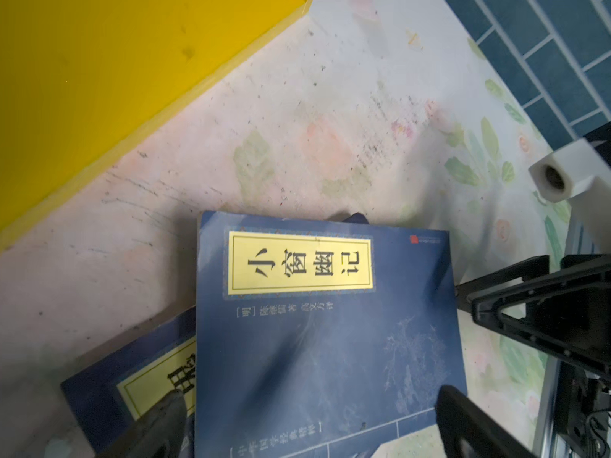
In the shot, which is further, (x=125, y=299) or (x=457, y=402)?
(x=125, y=299)

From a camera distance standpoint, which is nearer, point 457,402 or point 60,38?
point 457,402

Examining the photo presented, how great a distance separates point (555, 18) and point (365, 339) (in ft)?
1.611

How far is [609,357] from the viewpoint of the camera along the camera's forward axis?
12.6 centimetres

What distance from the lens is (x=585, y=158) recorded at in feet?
0.514

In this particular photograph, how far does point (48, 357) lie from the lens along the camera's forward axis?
4.50 inches

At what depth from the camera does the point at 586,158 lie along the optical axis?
0.156 m

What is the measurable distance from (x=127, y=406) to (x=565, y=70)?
0.605 metres

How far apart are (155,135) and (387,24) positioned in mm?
268

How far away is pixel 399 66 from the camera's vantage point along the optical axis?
11.10 inches

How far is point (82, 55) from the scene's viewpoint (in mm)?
146

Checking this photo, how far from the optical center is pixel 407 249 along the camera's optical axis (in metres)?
0.179

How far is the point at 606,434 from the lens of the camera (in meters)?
0.252

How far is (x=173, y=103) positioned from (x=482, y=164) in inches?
12.37

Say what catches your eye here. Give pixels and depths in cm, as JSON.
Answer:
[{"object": "yellow label", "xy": [300, 263], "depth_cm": 14.0}, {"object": "topmost navy book", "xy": [326, 349], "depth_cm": 13.9}]

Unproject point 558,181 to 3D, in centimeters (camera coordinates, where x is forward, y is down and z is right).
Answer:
(17.0, -2.9, 16.7)

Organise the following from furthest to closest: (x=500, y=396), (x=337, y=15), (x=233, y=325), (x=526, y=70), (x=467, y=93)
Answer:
(x=526, y=70)
(x=467, y=93)
(x=337, y=15)
(x=500, y=396)
(x=233, y=325)

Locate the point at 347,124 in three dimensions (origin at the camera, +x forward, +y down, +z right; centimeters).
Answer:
(22.8, -8.3, 3.6)
